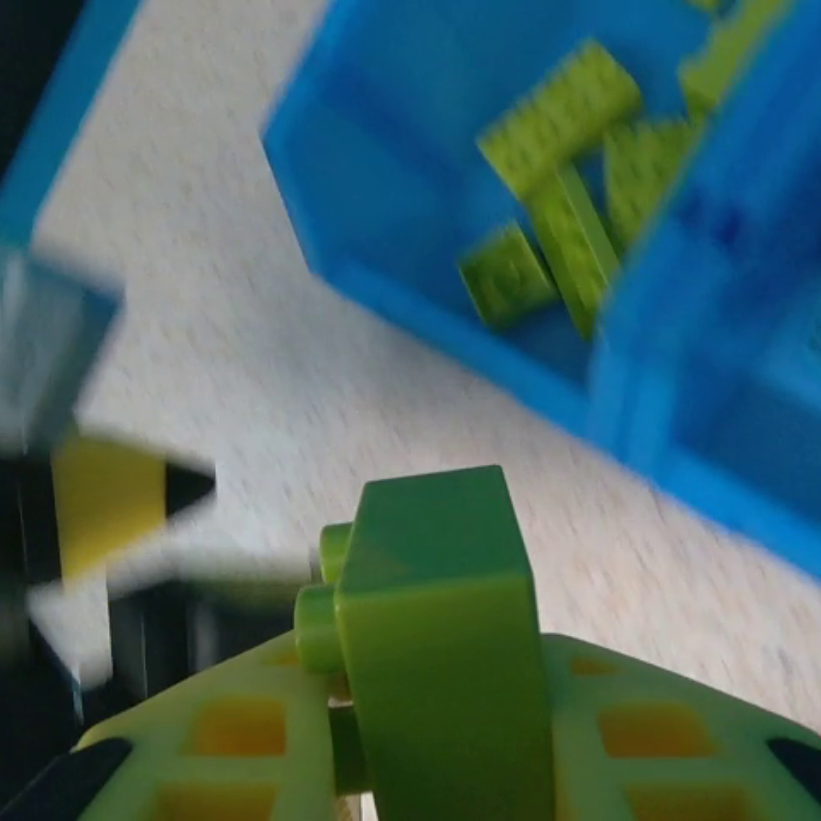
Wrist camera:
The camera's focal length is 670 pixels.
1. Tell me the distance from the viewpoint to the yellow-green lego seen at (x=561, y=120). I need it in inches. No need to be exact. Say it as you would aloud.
Eleven inches.
